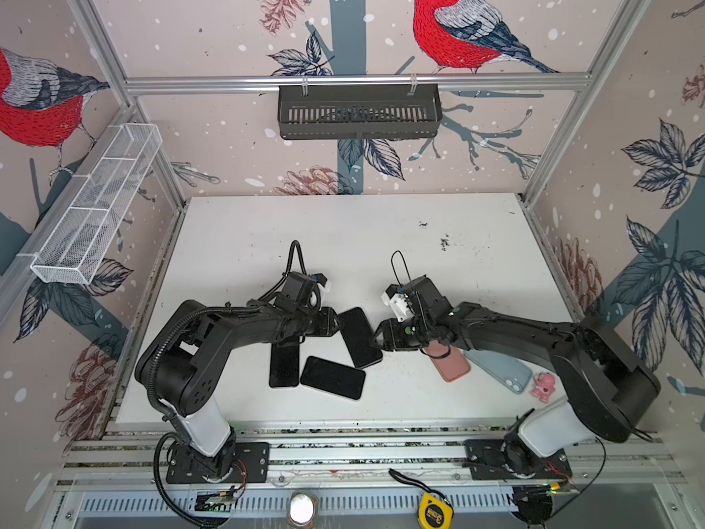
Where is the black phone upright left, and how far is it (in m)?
(284, 359), 0.880 m
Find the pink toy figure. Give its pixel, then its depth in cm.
(543, 391), 81.3 cm
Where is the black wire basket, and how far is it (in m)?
(304, 112), 0.958 m
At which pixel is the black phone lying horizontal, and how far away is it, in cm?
(343, 381), 84.8 cm
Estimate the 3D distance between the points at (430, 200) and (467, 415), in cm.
65.3
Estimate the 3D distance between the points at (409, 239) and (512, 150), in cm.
42.4
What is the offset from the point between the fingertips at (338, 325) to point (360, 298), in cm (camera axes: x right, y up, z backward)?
5.9, 5.9, -5.2
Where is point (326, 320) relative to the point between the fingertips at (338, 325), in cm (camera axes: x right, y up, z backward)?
-2.7, 3.7, 10.0
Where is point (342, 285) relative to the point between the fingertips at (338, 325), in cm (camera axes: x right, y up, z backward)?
1.3, 9.2, -7.3
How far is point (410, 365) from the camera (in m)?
0.885
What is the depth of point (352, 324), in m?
0.938
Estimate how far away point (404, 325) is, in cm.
80.3
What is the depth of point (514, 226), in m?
1.165
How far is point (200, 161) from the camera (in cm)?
115.8
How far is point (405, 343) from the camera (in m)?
0.786
